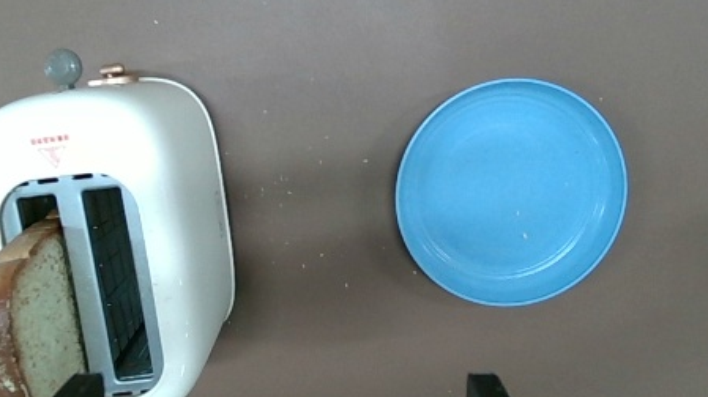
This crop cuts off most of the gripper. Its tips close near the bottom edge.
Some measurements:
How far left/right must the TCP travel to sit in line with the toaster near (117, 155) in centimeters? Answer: Around 11.8 centimeters to the left.
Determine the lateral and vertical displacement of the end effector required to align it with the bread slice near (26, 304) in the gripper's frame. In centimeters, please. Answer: It's 15.6 centimeters to the left and 3.6 centimeters down.
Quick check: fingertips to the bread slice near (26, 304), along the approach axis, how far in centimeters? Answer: Looks like 16.9 centimeters.
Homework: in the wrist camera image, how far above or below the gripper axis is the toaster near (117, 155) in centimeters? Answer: Shift 4.4 centimeters up to line up.
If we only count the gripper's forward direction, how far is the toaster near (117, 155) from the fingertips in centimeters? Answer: I'd say 21.2 centimeters.
